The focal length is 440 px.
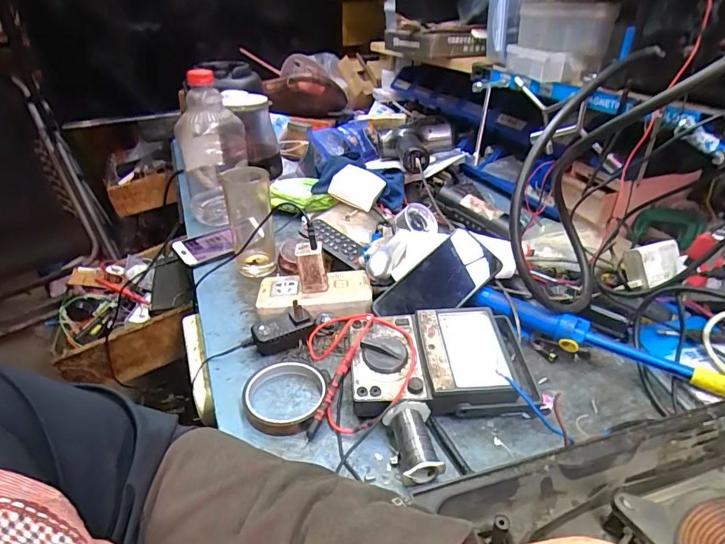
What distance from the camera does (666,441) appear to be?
0.385m

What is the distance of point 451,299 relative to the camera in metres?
0.536

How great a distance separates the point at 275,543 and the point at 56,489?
124mm

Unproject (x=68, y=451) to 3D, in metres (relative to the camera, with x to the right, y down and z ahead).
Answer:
(-0.173, 0.105, 0.259)

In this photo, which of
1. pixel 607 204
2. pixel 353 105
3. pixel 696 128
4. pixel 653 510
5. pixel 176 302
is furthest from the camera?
pixel 353 105

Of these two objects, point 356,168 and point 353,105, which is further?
point 353,105

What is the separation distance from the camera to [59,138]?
162.2 cm

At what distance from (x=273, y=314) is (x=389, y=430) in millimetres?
213

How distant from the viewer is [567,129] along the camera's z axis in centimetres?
62.3

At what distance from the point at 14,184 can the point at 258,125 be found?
1.375 m

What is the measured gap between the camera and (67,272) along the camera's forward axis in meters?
1.803

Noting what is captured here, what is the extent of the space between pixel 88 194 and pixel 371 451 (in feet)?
5.694

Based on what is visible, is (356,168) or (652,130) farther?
(356,168)

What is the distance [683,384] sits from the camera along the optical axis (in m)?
0.454

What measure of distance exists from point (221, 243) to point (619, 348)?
0.583 meters

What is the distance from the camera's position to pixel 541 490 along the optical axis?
1.165 feet

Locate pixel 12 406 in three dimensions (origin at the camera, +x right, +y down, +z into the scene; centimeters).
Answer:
(-19.3, 7.4, 24.3)

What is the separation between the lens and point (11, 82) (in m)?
1.563

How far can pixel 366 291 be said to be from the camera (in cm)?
57.5

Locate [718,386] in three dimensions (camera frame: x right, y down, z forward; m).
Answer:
(0.347, 0.111, 0.429)

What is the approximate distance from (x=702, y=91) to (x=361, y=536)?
0.525 metres

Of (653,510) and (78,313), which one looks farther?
(78,313)

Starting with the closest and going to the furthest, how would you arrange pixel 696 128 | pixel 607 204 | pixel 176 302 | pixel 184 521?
pixel 184 521 → pixel 696 128 → pixel 607 204 → pixel 176 302
